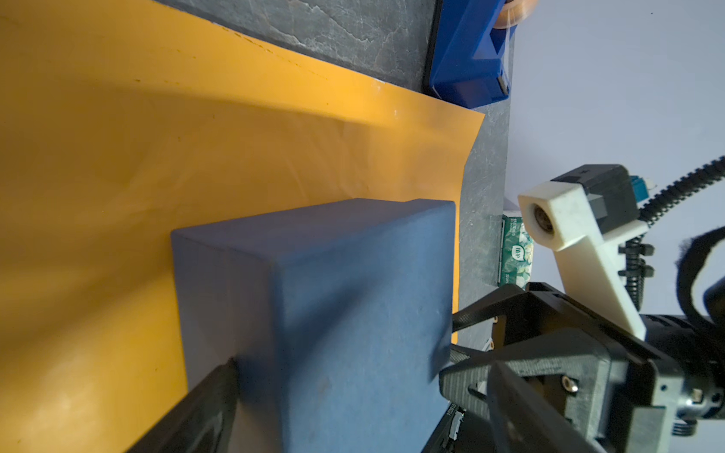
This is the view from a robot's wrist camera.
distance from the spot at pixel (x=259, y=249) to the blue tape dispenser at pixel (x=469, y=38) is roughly twenty-seven centimetres
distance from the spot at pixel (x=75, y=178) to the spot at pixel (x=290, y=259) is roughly eight centimetres
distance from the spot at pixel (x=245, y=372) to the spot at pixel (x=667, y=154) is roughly seventy centimetres
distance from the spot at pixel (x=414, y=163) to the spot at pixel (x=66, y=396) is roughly twenty-six centimetres
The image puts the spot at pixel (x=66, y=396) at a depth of ten centimetres.
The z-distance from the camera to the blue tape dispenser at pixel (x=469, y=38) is twenty-six centimetres.
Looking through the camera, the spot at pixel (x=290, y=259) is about eight centimetres away.
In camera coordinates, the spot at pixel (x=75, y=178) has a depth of ten centimetres.
